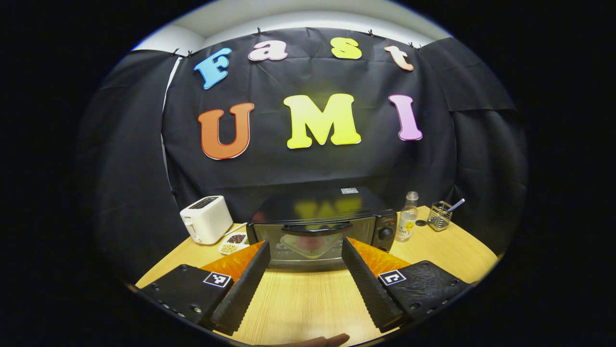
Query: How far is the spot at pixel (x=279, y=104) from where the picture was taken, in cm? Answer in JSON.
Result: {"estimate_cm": 69}
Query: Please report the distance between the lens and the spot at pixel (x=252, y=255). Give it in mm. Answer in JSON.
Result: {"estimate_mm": 110}
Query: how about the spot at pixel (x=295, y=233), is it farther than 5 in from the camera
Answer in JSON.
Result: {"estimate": true}
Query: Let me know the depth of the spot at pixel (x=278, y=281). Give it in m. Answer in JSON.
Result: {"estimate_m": 0.31}
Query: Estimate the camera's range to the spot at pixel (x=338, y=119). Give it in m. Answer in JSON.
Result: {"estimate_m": 0.71}
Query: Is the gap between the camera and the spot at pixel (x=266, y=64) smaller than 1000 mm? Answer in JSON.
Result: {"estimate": true}
